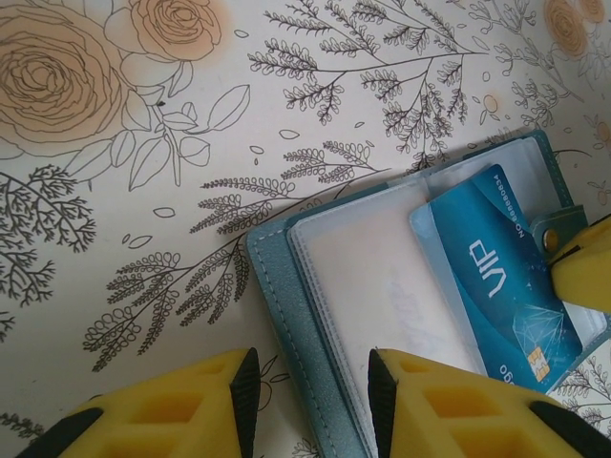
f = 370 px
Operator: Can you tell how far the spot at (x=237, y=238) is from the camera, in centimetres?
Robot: I'd say 11.1 centimetres.
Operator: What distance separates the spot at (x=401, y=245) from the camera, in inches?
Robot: I'd estimate 4.9 inches.
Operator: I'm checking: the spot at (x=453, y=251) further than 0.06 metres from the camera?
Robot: yes
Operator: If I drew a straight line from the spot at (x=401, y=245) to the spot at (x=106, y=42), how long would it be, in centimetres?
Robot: That's roughly 10.7 centimetres.
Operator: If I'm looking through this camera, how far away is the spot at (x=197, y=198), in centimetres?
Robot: Depth: 10.8 centimetres.
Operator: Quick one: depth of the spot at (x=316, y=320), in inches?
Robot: Depth: 4.2 inches.
